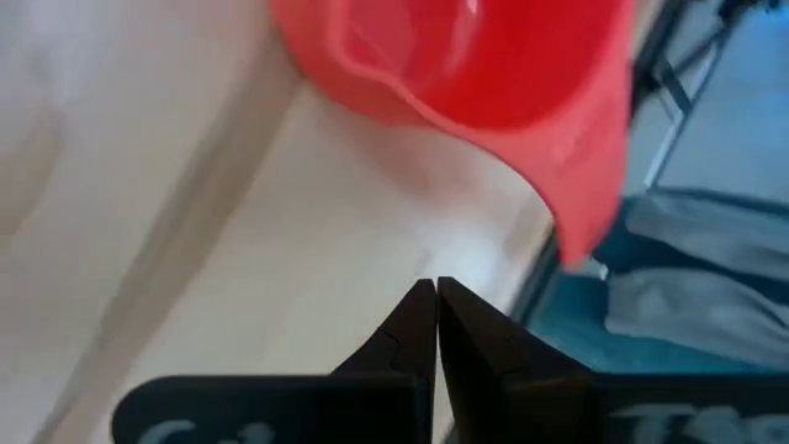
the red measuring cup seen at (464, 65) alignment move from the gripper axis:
11 mm to the right, 60 mm up
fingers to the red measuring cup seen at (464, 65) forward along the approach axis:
39 mm
